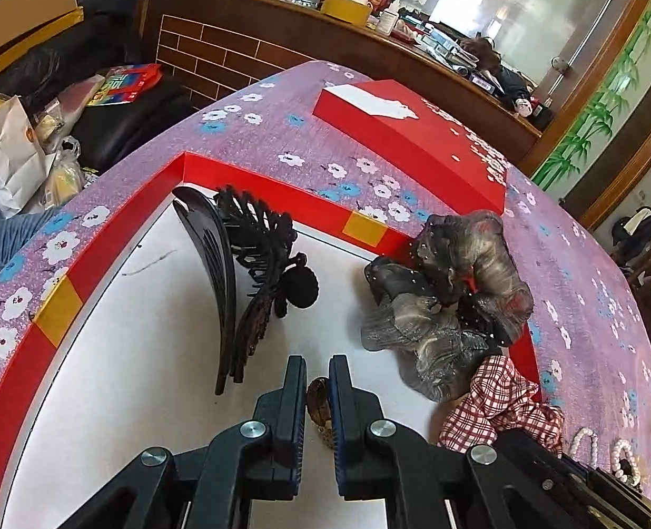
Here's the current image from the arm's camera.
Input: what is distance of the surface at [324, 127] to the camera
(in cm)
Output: Around 33.0cm
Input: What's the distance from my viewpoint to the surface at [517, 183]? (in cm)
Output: Around 49.6cm
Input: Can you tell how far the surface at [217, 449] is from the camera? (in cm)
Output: Around 6.7cm
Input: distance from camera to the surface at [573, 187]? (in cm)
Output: Around 76.9cm
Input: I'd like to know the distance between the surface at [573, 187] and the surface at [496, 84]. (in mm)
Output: Around 449mm
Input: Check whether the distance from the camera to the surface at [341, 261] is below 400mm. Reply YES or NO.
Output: YES
